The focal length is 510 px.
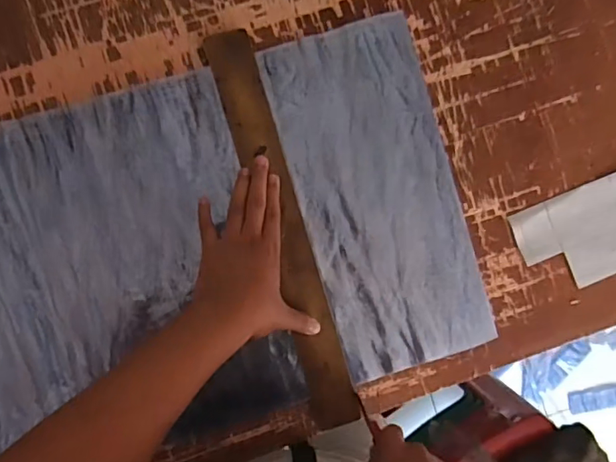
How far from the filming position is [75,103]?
1.737 ft

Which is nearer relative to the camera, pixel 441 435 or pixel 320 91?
pixel 320 91

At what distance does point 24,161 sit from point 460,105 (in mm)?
475

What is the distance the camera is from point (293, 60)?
1.807ft

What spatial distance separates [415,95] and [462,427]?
2.218 ft

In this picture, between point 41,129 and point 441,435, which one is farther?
point 441,435

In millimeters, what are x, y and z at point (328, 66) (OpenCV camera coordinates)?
(22, -179, 553)

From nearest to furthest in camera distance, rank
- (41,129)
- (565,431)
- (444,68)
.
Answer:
1. (41,129)
2. (444,68)
3. (565,431)

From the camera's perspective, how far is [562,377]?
150.4 centimetres

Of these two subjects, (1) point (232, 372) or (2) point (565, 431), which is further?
(2) point (565, 431)

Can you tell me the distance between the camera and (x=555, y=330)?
58.7 cm

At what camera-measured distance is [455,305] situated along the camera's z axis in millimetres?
568

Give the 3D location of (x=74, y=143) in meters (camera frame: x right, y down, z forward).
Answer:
(-0.246, -0.093, 0.524)

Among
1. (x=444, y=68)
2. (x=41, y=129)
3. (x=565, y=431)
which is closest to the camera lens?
(x=41, y=129)

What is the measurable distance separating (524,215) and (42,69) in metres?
0.552

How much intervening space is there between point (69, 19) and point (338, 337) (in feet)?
1.475

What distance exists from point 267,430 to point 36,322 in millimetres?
271

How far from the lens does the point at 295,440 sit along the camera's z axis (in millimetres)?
563

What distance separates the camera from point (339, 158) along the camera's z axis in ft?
1.813

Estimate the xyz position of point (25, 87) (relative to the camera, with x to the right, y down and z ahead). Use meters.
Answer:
(-0.302, -0.153, 0.529)

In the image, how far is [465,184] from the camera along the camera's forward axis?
1.893ft

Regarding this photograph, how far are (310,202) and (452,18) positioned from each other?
26.4 centimetres

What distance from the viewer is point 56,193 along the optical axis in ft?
1.710
